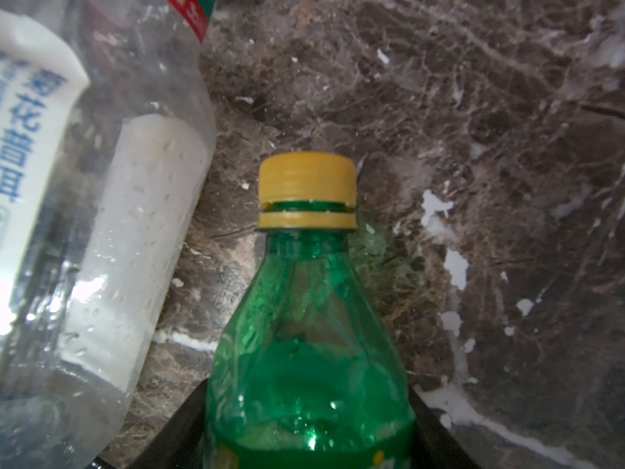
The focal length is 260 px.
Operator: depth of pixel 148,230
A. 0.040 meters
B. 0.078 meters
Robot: B
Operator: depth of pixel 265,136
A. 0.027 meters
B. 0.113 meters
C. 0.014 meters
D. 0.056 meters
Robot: B
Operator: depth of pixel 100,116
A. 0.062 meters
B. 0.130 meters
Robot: A
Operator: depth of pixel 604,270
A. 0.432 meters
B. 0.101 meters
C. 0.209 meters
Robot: B
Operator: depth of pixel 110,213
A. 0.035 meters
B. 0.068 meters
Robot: B
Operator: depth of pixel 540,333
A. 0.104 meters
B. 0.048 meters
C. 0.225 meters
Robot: A
